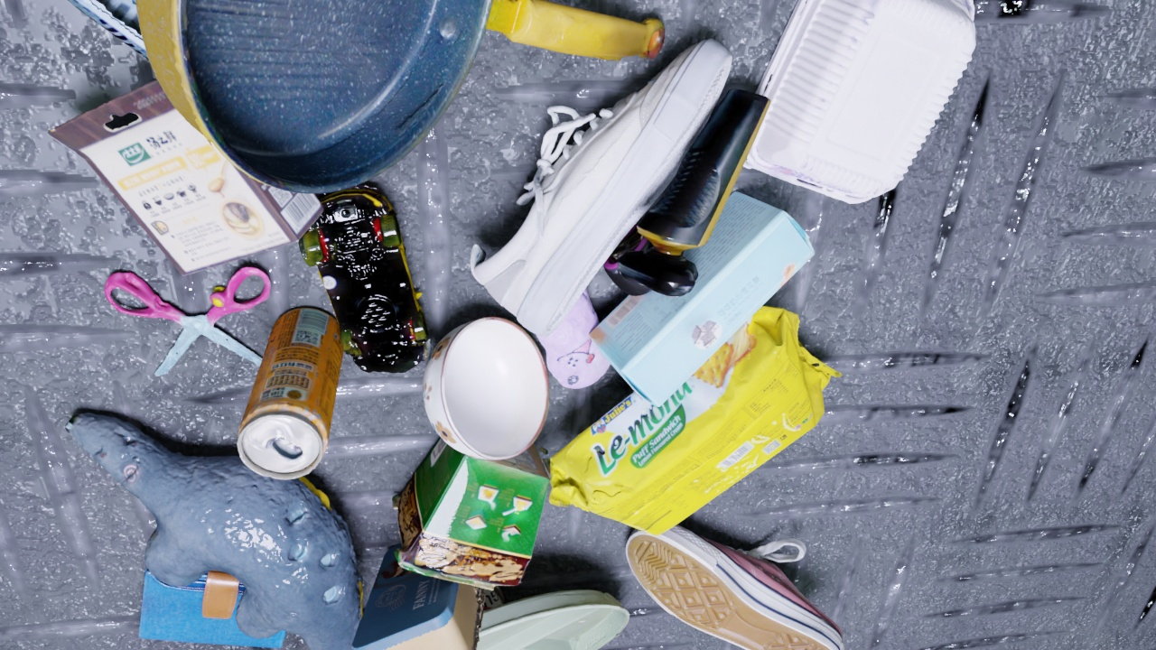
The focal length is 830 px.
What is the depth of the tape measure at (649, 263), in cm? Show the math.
Edges: (614, 249), (686, 293)
Actual span ≈ 6.6 cm
Span in pixels = √((686 − 614)² + (293 − 249)²) = 84 px
Distance = focal length × actual span ÷ span in pixels = 830 × 6.6 ÷ 84 = 65.2 cm
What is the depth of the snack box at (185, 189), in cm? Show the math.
Edges: (51, 130), (320, 212)
Actual span ≈ 18.5 cm
Span in pixels = √((320 − 51)² + (212 − 130)²) = 281 px
Distance = focal length × actual span ÷ span in pixels = 830 × 18.5 ÷ 281 = 54.6 cm
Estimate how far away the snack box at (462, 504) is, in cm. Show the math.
Edges: (394, 502), (545, 501)
Actual span ≈ 13.1 cm
Span in pixels = √((545 − 394)² + (502 − 501)²) = 151 px
Distance = focal length × actual span ÷ span in pixels = 830 × 13.1 ÷ 151 = 72.0 cm
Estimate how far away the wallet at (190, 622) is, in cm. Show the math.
Edges: (139, 623), (286, 633)
Actual span ≈ 13.7 cm
Span in pixels = √((286 − 139)² + (633 − 623)²) = 147 px
Distance = focal length × actual span ÷ span in pixels = 830 × 13.7 ÷ 147 = 77.4 cm
